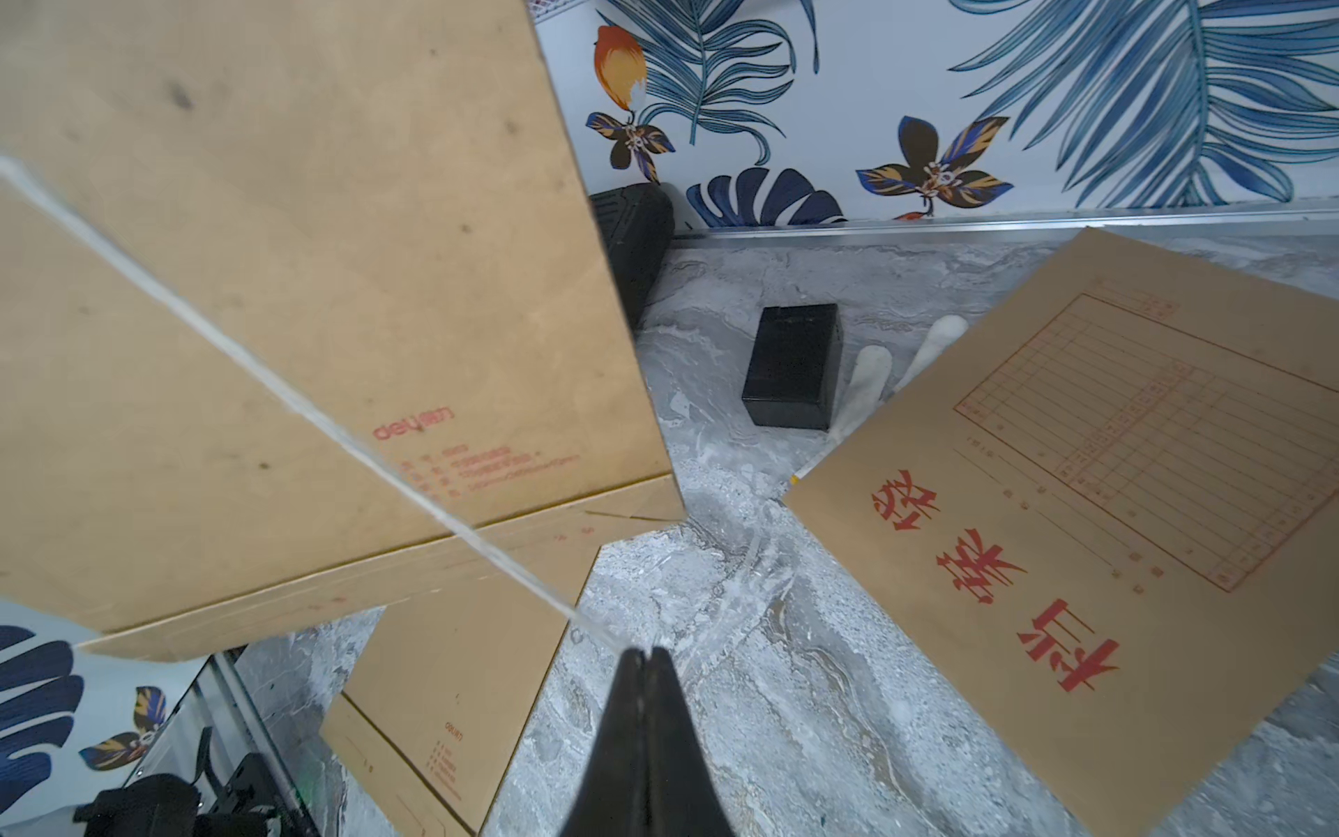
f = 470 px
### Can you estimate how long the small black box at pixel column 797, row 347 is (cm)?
The actual length of the small black box at pixel column 797, row 347 is close to 10.7 cm.

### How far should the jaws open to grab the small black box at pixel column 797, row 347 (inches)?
The real-world width of the small black box at pixel column 797, row 347 is close to 3.0 in.

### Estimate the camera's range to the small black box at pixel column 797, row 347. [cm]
From the lens, the small black box at pixel column 797, row 347 is about 42.2 cm away.

